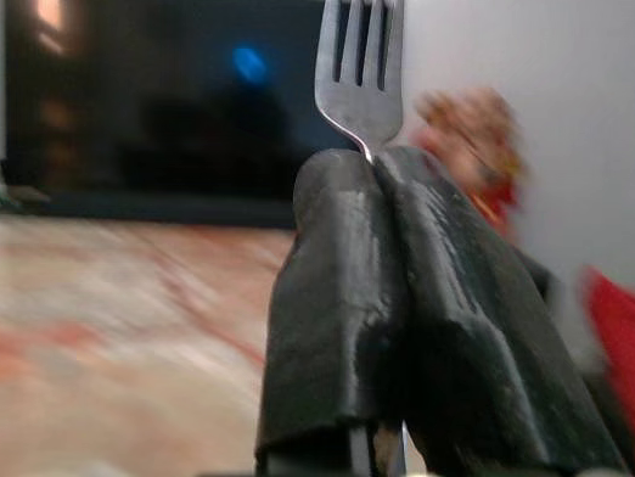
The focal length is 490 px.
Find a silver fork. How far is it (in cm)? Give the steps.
Position in the image: (365, 112)
Edge pixels: (317, 57), (401, 58)
Size in the image = √((401 - 317)² + (58 - 57)²) = 84 px
True size ≈ 2.1 cm
Distance = focal length × true size / size in the image = 490 × 2.1 / 84 = 12.2 cm
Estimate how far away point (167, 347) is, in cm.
46.7
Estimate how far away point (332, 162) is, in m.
0.089
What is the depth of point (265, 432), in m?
0.062
